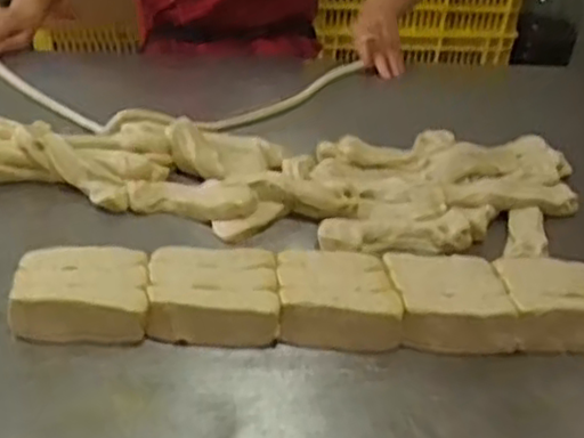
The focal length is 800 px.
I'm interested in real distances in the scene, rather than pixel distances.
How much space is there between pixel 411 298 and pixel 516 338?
101mm

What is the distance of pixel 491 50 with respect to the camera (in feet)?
6.748

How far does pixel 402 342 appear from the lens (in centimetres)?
71.5

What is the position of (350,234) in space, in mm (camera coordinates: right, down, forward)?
(61, 16, 833)

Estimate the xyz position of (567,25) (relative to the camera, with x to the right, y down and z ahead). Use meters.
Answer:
(0.786, -0.552, 2.294)

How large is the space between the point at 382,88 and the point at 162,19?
0.873 m

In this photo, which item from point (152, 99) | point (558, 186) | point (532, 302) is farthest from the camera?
point (152, 99)

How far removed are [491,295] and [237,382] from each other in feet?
0.795

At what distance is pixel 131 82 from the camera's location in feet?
4.293

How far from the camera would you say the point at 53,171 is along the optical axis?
876 mm

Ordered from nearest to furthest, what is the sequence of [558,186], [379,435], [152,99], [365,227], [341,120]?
[379,435] < [365,227] < [558,186] < [152,99] < [341,120]

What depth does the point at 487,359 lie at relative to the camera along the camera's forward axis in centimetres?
73.7

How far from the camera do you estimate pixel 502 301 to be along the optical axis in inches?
28.34

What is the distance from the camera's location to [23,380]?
645 mm

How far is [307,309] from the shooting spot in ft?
2.307

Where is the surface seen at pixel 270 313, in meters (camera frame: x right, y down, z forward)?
(-0.018, 0.082, 0.693)

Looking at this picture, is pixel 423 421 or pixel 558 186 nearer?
pixel 423 421

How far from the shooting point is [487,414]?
66.7cm

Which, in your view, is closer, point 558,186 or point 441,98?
point 558,186

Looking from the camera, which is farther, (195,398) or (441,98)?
(441,98)

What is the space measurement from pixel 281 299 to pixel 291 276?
3.2 centimetres

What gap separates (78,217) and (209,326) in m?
0.256

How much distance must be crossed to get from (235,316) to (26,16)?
2.384 feet
